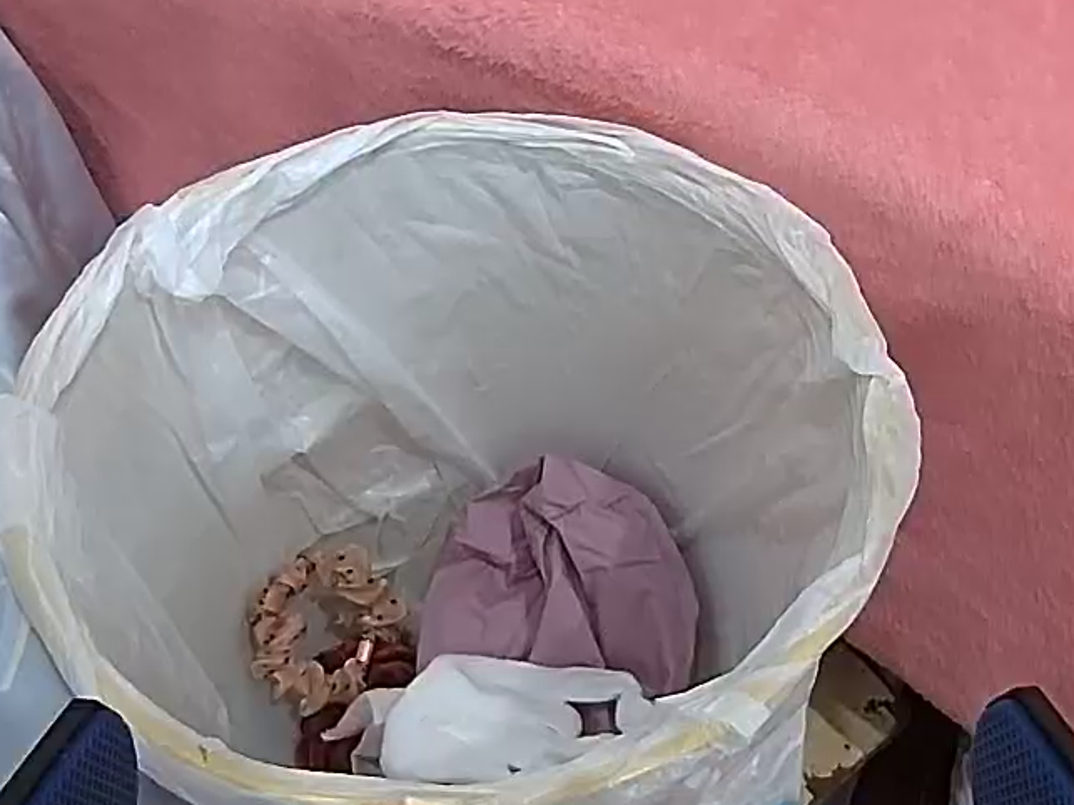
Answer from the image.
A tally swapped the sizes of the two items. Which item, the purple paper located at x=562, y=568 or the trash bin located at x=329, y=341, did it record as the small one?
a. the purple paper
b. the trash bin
b. the trash bin
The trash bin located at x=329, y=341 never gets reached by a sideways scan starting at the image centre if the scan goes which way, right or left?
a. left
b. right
b. right
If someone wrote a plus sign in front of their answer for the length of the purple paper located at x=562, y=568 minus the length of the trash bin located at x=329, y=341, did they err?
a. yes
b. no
a. yes
